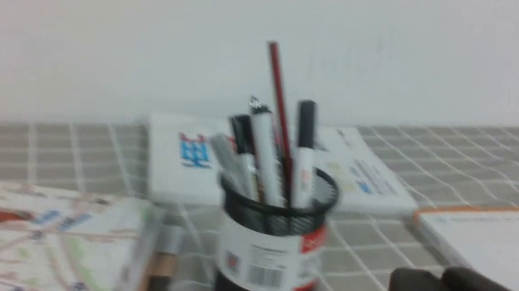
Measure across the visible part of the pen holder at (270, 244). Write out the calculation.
Actual size ~ 7.7 cm
Edges: (219, 242), (321, 247)
Apparent size = sqrt((321 - 219)**2 + (247 - 242)**2) = 102 px
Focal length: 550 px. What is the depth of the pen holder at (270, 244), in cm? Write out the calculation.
Depth = focal length * actual size / apparent size = 550 * 7.7 / 102 = 41.5 cm
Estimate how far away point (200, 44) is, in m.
0.729
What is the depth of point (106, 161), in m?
0.648
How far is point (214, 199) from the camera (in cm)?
57.9
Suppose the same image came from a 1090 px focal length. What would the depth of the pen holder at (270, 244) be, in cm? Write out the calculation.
Depth = focal length * actual size / apparent size = 1090 * 7.7 / 102 = 82.3 cm
